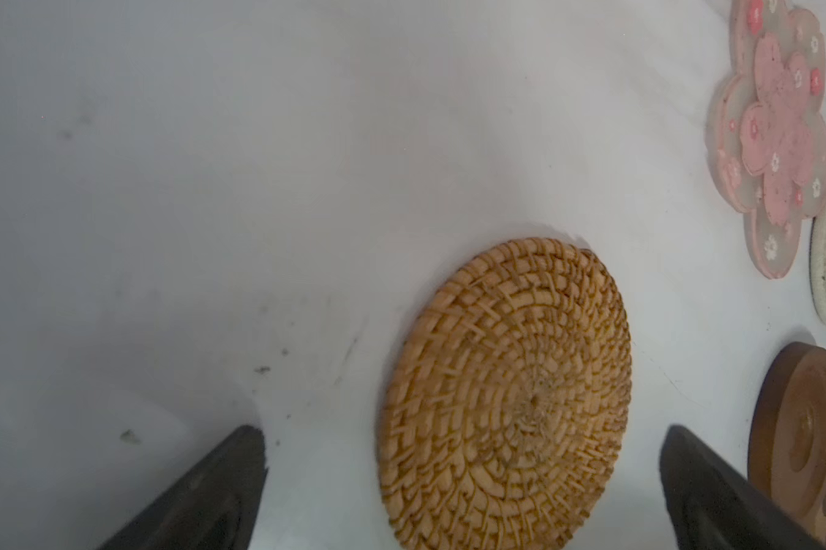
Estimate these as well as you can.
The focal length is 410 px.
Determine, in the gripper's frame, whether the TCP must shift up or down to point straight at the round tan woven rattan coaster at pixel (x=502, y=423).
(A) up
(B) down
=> B
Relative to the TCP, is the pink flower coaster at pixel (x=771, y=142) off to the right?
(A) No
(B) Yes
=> B
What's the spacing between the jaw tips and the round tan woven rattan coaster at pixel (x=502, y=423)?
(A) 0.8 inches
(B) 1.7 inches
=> B
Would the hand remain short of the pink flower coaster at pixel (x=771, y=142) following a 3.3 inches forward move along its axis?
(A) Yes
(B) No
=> A
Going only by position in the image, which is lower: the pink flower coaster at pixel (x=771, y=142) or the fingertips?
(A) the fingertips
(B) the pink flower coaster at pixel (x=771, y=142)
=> A
